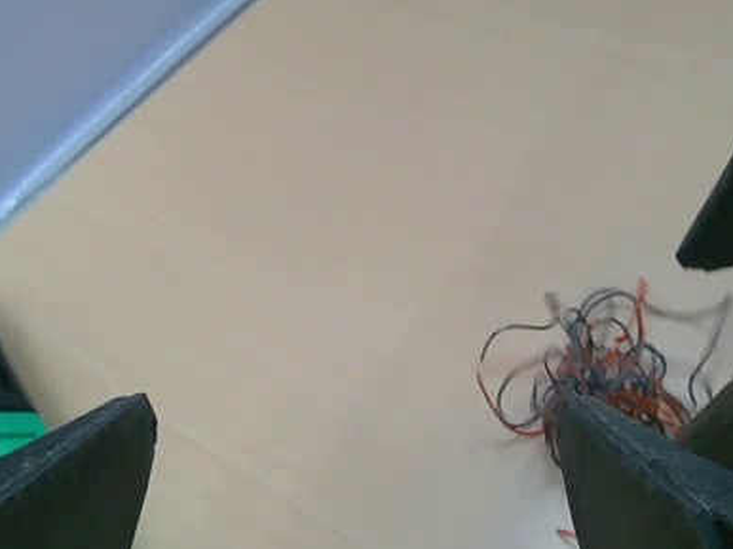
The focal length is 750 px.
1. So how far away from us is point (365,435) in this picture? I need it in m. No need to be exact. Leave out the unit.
0.39
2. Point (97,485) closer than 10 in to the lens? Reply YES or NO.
YES
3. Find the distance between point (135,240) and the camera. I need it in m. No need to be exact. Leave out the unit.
0.51
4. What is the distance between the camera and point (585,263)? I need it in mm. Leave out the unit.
428
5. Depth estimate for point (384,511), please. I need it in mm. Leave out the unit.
357
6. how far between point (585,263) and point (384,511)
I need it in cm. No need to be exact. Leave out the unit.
18
